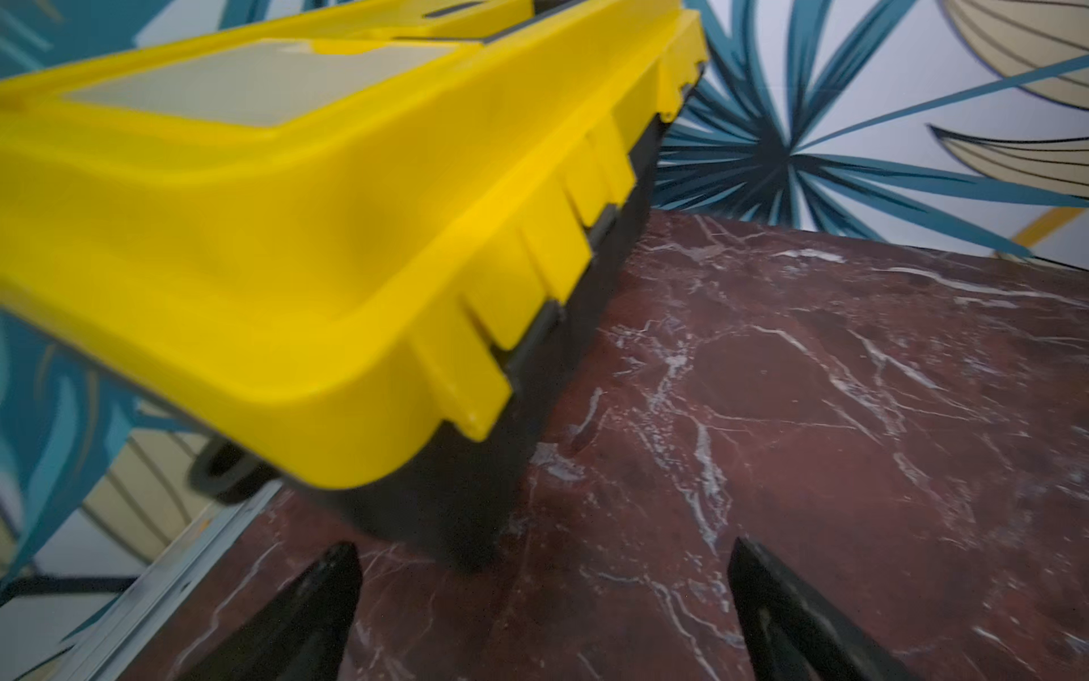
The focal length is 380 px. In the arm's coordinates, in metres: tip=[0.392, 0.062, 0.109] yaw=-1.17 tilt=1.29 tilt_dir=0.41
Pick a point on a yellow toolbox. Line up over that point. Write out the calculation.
Yellow toolbox: pixel (312, 209)
Where the gripper would land: (546, 645)
Offset right in the image ≈ -0.038 m
Offset up in the image ≈ 0.025 m
Image right, in the arm's axes = (cos(yaw), sin(yaw)) = (cos(-1.17), sin(-1.17)) = (0.390, -0.921)
Image up, in the arm's axes = (-sin(yaw), cos(yaw)) = (0.921, 0.390)
Move = offset right × image right + offset up × image up = -0.038 × (0.390, -0.921) + 0.025 × (0.921, 0.390) = (0.008, 0.045) m
Goal = tip + move = (0.392, 0.062) + (0.008, 0.045) = (0.400, 0.107) m
Distance to move = √(0.008² + 0.045²) = 0.046 m
Lined up already (within 0.02 m)? 0.046 ≥ 0.02, so no
